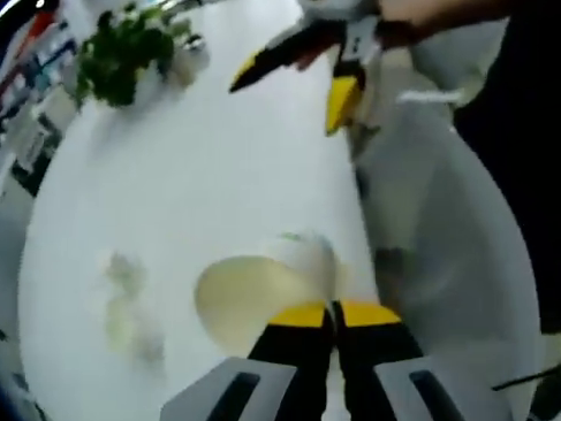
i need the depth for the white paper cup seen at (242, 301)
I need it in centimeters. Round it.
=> Roughly 10 centimeters
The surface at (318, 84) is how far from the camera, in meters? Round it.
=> Roughly 0.53 meters
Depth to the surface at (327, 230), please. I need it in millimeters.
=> Roughly 357 millimeters
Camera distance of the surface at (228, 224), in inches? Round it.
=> Roughly 16 inches
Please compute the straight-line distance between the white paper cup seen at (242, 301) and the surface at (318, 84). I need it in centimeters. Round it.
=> Roughly 55 centimeters
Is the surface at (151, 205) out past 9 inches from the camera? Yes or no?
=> Yes
